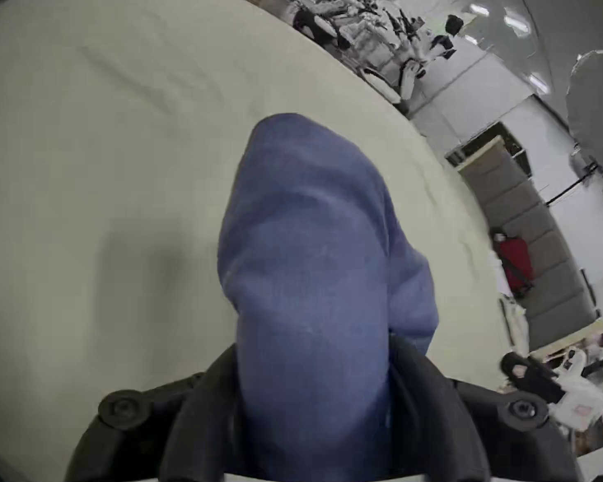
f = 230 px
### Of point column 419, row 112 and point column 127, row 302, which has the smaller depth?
Point column 127, row 302.

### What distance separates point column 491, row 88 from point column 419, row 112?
45.1 inches.

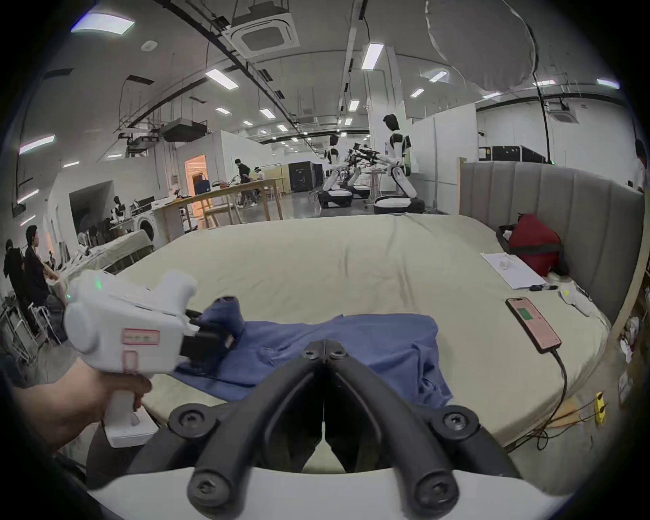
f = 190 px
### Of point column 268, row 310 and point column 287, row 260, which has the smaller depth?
Point column 268, row 310.

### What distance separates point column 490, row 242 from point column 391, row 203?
76.1 inches.

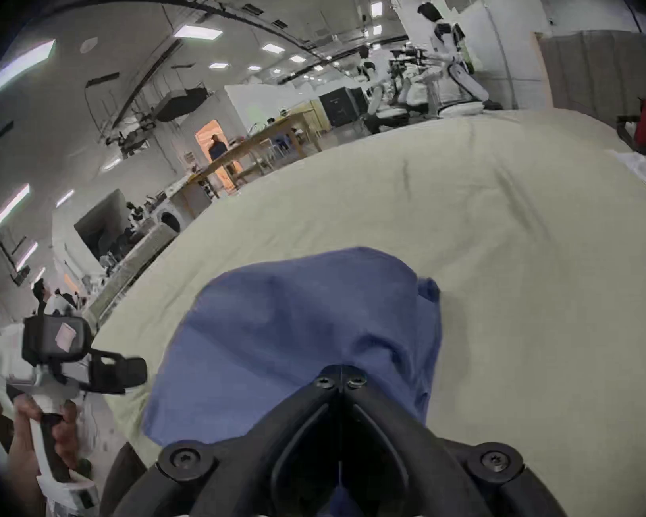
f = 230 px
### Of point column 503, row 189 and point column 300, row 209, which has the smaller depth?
Point column 503, row 189.

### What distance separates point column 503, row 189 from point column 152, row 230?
94.5 inches.

